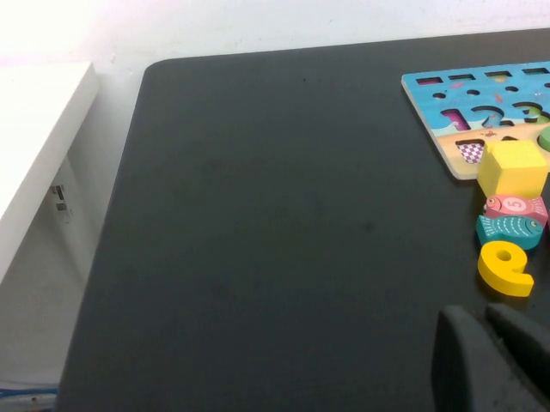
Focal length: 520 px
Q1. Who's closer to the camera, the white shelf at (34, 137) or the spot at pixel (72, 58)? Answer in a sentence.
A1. That would be the white shelf at (34, 137).

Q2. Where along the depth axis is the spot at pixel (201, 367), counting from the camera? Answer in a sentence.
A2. It's 29.2 centimetres away.

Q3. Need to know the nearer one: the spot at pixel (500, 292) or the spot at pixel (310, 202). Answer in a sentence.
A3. The spot at pixel (500, 292) is in front.

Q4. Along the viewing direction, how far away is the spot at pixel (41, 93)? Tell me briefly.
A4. 55.3 centimetres from the camera.

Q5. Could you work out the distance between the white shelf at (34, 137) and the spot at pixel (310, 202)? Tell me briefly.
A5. Around 26.6 centimetres.

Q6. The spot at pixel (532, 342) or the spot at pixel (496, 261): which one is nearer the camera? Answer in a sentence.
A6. The spot at pixel (532, 342) is closest.

